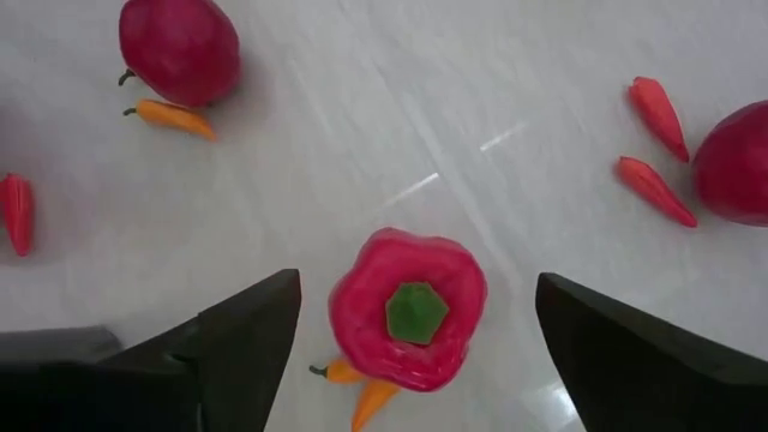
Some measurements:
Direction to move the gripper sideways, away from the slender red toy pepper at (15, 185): right.
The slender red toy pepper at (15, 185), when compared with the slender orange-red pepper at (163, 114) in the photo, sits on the left.
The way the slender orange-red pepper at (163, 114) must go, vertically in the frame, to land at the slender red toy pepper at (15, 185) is down.
